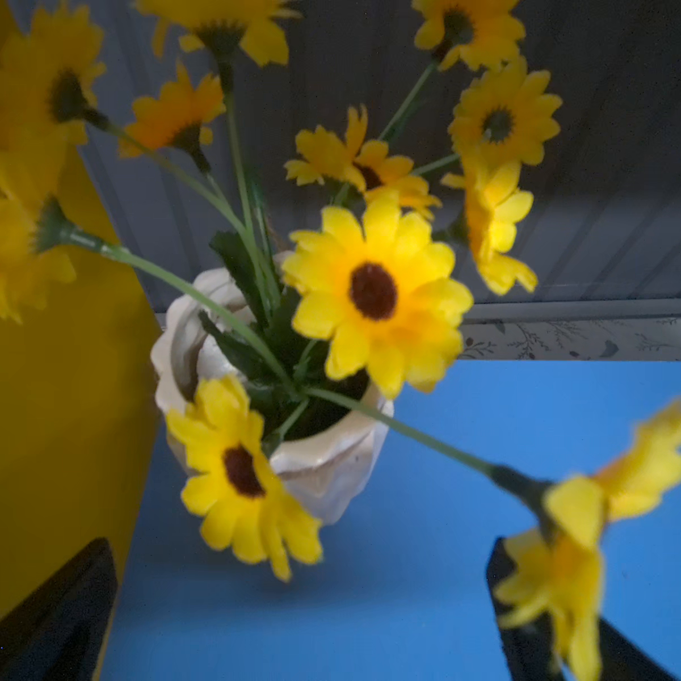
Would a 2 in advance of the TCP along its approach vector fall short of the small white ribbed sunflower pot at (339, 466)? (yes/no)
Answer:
No.
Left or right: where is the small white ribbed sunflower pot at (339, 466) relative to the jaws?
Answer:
Right.
